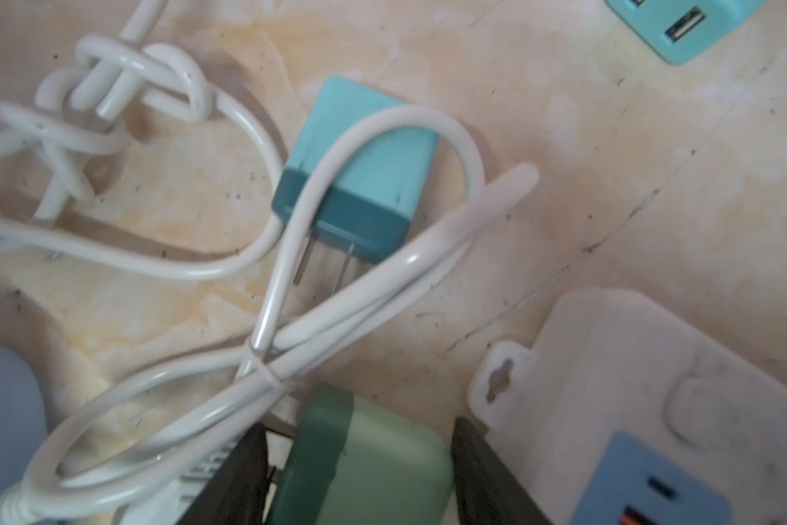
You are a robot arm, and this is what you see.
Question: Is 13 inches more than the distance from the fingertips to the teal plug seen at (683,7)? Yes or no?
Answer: Yes

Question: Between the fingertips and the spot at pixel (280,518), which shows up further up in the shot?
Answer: The fingertips

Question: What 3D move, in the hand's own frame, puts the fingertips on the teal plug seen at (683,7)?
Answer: Right 4.4 inches; up 4.2 inches; forward 2.9 inches

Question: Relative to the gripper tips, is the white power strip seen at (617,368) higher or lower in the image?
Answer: Higher

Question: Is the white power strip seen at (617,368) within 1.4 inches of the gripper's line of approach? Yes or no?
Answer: No

